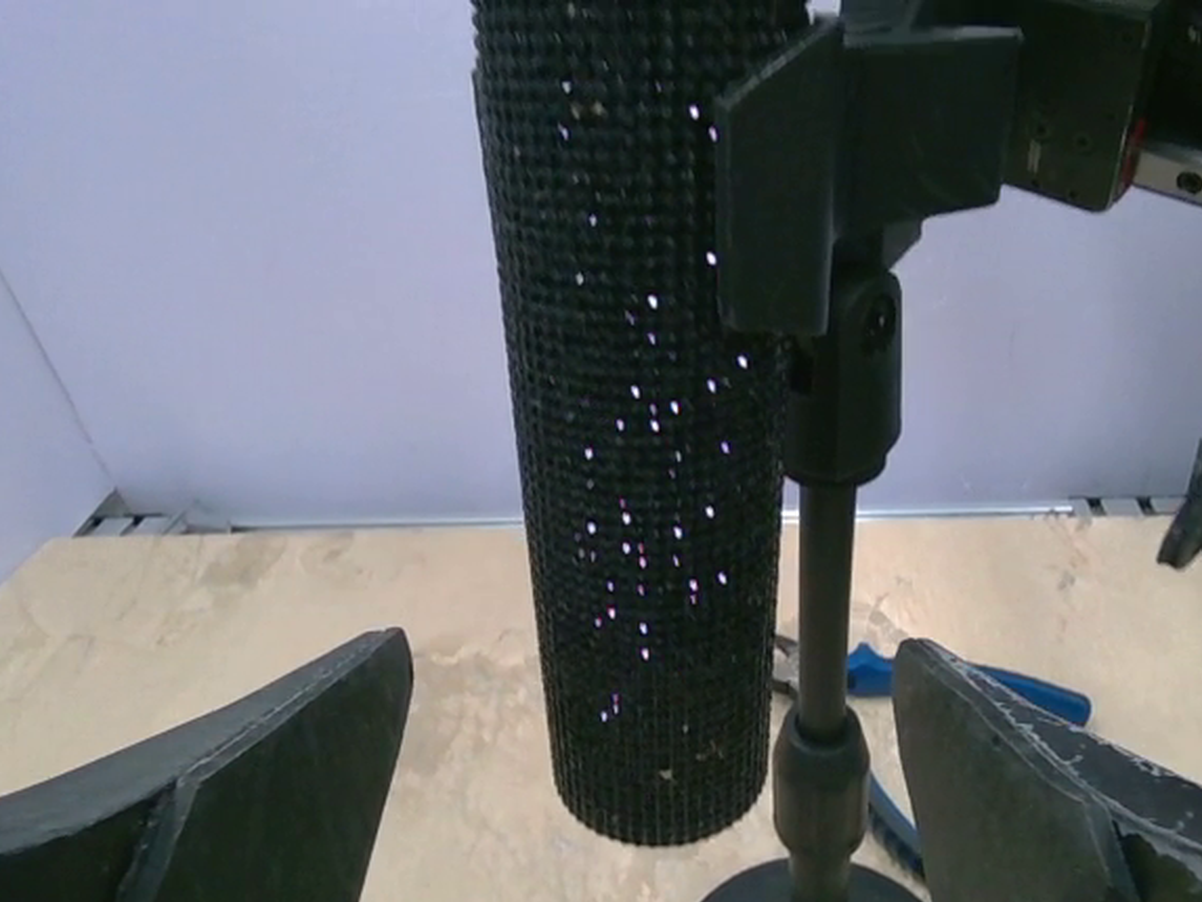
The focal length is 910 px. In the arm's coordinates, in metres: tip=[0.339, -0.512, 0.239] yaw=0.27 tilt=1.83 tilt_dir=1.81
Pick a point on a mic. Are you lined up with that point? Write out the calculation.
Mic: at (647, 389)
Spot straight below the gripper: (648, 657)
Error right in the picture ≈ 0.007 m
Error up in the picture ≈ -0.008 m (as if seen from straight overhead; perspective puts the point's pixel above the landing spot)
Picture right, in the arm's axes = (cos(yaw), sin(yaw)) = (cos(0.27), sin(0.27)) = (0.964, 0.267)
Picture up, in the arm's axes = (-sin(yaw), cos(yaw)) = (-0.267, 0.964)
Move = error right * picture right + error up * picture up = 0.007 * (0.964, 0.267) + (-0.008) * (-0.267, 0.964) = (0.009, -0.006) m
Target = tip + move = (0.339, -0.512) + (0.009, -0.006) = (0.348, -0.518) m
Length of the move = sqrt(0.009^2 + (-0.006)^2) = 0.011 m
Lined up (within 0.02 m)? 0.011 < 0.02, so yes
